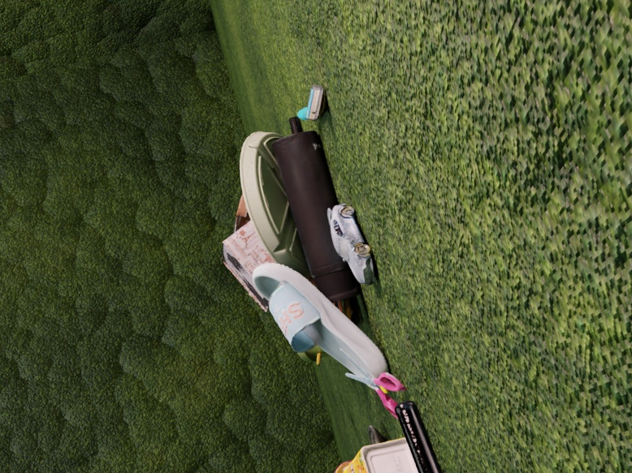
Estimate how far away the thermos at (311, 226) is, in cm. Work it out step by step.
Opposite edges: (293, 133), (343, 299)
Real size parallel to the image plane ≈ 25.2 cm
Size in the image = √((343 - 293)² + (299 - 133)²) = 173 px
Focal length ≈ 750 px
Distance from the camera = focal length × real size / size in the image = 750 × 25.2 / 173 = 109.2 cm
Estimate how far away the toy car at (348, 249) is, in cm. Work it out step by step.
Opposite edges: (334, 205), (368, 284)
Real size parallel to the image plane ≈ 10.7 cm
Size in the image = √((368 - 334)² + (284 - 205)²) = 86 px
Distance from the camera = focal length × real size / size in the image = 750 × 10.7 / 86 = 93.3 cm
